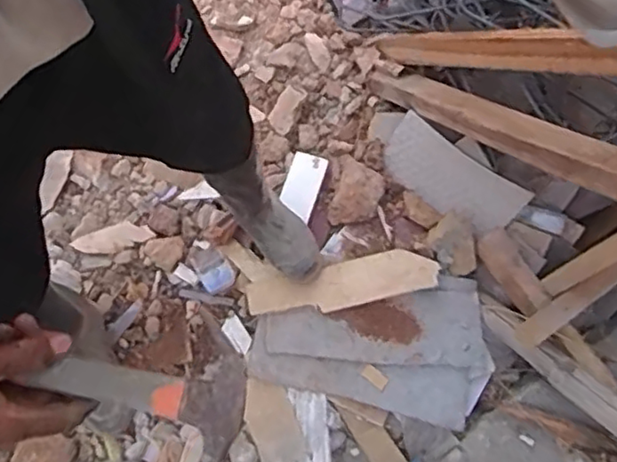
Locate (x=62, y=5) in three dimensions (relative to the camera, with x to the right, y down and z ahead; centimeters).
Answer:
(-16.5, -15.1, 43.4)

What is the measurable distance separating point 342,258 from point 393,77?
0.400 m

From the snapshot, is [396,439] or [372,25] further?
[372,25]

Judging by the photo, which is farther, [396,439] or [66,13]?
[396,439]

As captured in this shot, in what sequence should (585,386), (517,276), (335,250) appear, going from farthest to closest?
(335,250) → (517,276) → (585,386)

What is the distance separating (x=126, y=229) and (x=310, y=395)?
0.500 metres

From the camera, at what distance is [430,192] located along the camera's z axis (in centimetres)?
130.5

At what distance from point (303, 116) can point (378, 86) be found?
17.3cm

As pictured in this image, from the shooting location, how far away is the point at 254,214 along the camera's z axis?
1.166m

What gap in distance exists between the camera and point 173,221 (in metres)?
1.321

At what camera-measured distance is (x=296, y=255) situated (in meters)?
1.225

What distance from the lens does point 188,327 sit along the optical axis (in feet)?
4.111

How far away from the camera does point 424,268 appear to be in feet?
4.037

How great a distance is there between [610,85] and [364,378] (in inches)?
27.00

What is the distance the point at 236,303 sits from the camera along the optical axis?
1.281 m

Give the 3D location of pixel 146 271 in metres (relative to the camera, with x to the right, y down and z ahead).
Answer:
(-0.325, 0.081, 1.295)

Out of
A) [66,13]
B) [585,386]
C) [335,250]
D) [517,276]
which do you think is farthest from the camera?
[335,250]

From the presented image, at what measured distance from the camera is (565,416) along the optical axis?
3.742 ft

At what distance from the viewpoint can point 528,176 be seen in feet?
4.127

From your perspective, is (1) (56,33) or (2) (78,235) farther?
(2) (78,235)

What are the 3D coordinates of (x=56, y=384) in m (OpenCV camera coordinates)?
(-0.179, 0.109, 0.458)

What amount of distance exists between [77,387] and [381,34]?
1.113 metres

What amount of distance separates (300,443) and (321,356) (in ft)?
0.520
